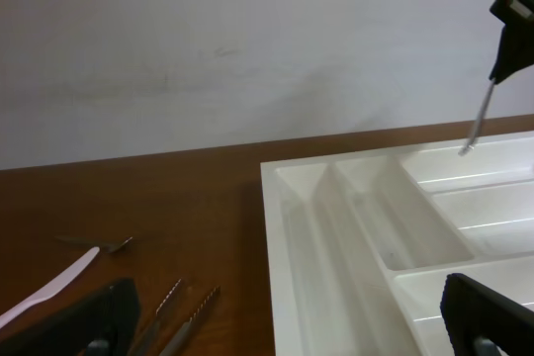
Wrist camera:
Of the right or left border of the picture, which does the tray located at (389, 218) sit away from?
a: left b: right
a
If the knife located at (187, 329) were removed, would the number of items to the right of the gripper, from the camera's view, go down?
a: yes b: no
b
Cropping away the half of the image without the part of the tray located at (389, 218), which half would be kept, left or right?
a: right b: left
a
